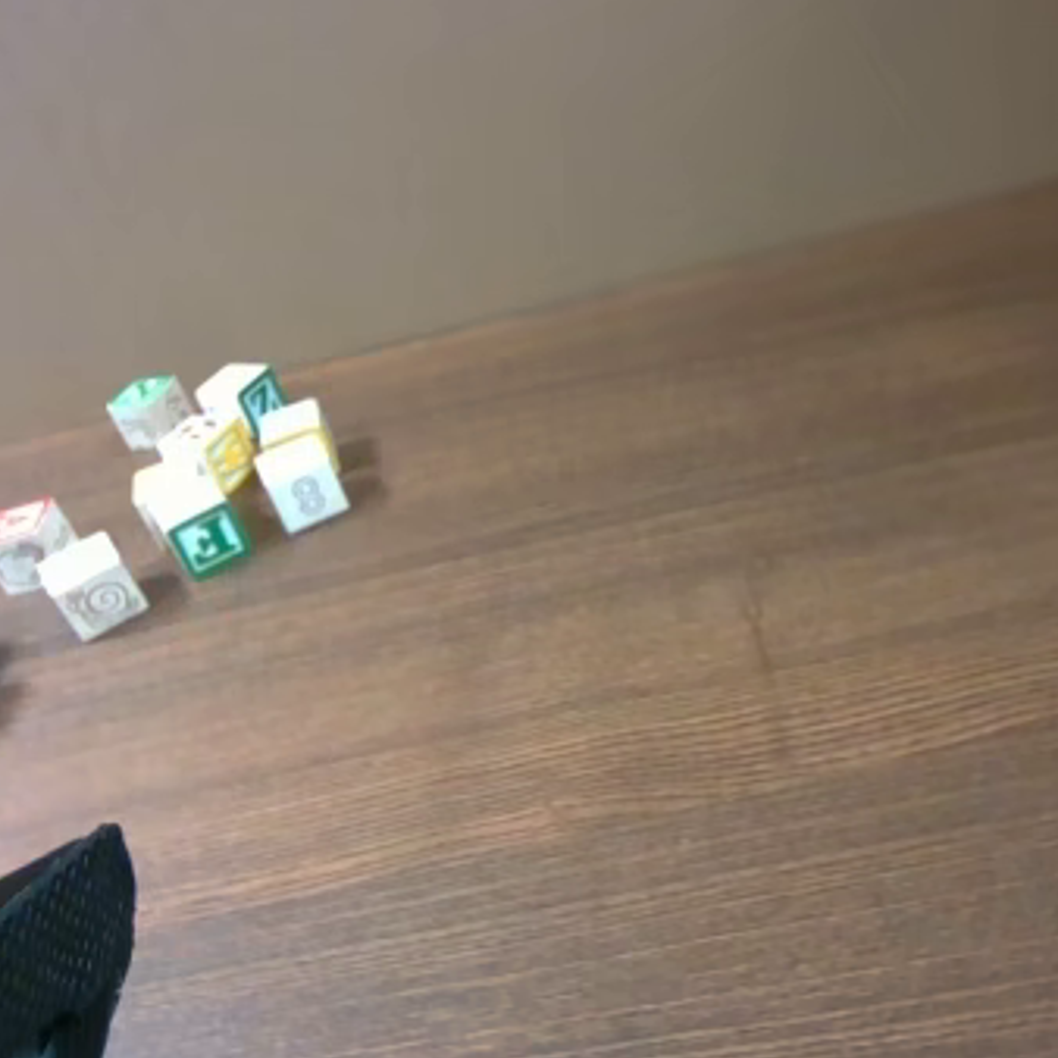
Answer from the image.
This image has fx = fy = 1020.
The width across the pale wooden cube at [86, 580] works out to 30 millimeters.
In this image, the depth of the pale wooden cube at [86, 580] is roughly 421 millimeters.
